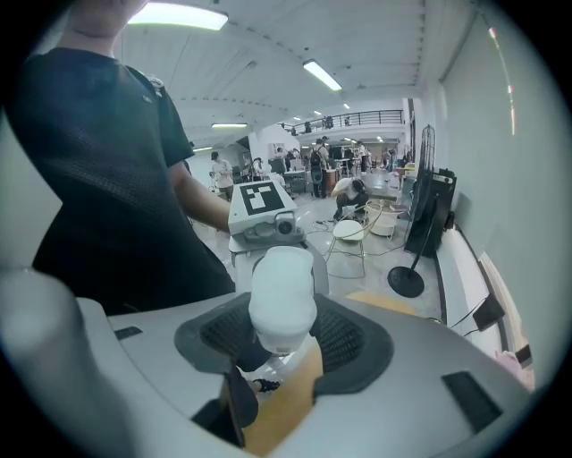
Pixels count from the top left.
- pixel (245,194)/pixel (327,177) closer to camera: Pixel (245,194).
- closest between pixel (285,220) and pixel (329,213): Pixel (285,220).
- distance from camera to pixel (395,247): 1.64m.
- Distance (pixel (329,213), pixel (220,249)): 2.39m.
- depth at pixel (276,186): 0.21m.
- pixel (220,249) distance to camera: 2.24m.
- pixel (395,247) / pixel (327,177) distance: 2.84m.
